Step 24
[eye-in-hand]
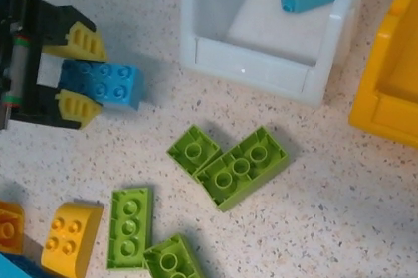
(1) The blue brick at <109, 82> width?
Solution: 0.032 m.
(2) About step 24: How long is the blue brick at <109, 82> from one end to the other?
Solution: 0.064 m.
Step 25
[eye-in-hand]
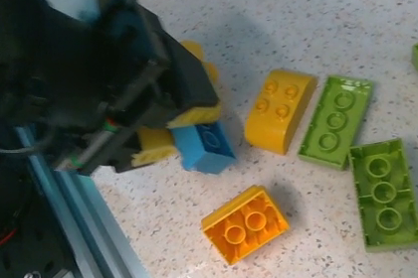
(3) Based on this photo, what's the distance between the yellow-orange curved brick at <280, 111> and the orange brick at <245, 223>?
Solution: 0.084 m.
